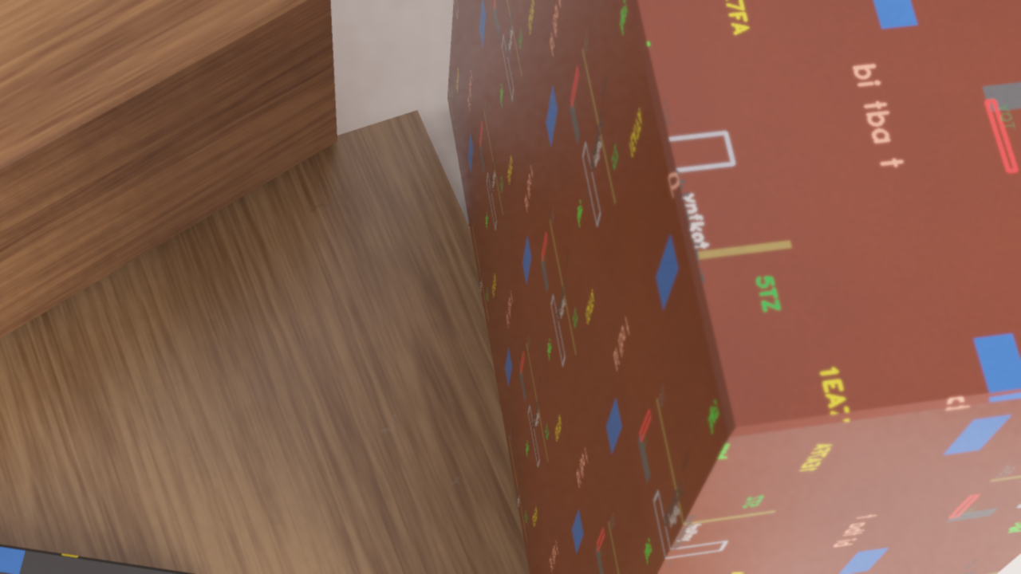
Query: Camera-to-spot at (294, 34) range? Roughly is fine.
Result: 384 mm
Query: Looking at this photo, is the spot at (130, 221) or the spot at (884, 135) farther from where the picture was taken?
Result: the spot at (130, 221)
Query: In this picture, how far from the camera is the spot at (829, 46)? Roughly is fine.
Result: 217 mm
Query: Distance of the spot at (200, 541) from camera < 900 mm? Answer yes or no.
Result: yes
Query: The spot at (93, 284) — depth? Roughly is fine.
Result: 419 mm
